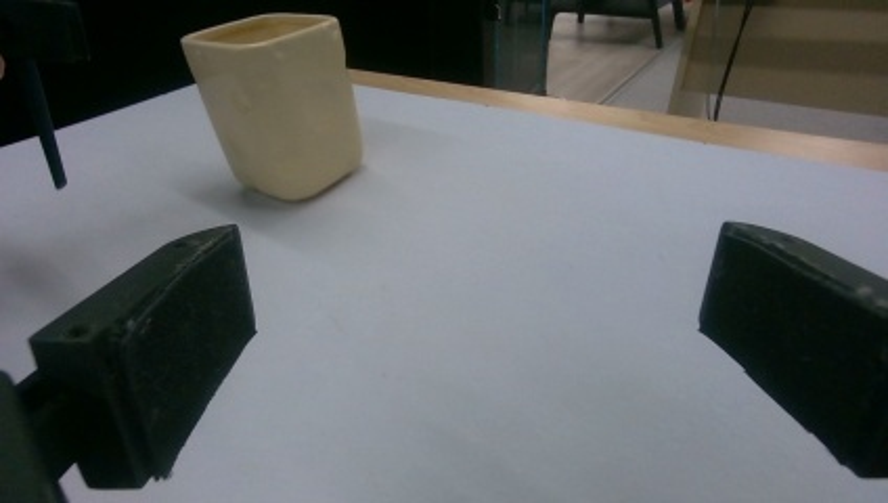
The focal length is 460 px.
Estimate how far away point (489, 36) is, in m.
1.58
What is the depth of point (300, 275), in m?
0.27
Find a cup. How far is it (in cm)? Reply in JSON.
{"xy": [267, 59], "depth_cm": 26.8}
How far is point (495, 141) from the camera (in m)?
0.40
